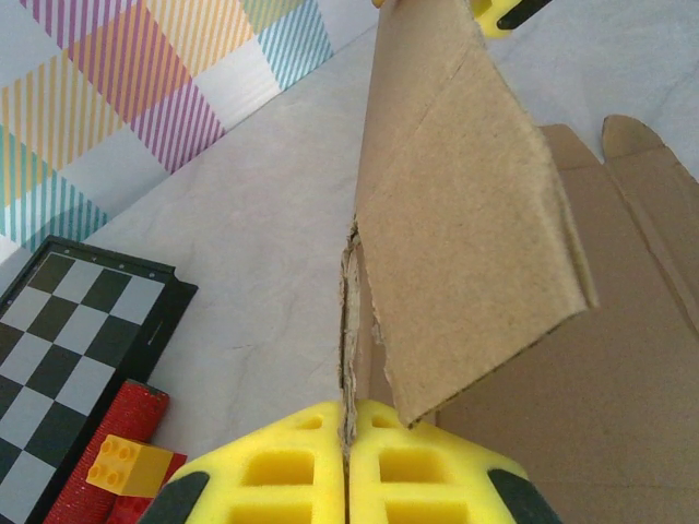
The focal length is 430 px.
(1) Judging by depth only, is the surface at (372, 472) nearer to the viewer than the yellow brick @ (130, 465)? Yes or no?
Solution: yes
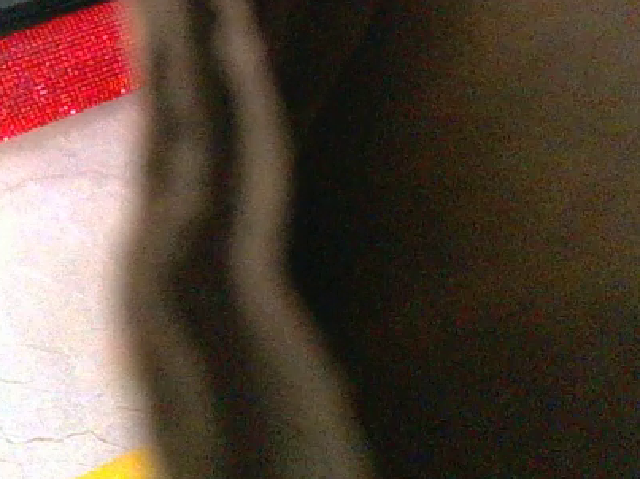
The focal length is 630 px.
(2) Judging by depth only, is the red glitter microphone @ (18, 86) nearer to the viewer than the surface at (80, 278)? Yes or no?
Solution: yes
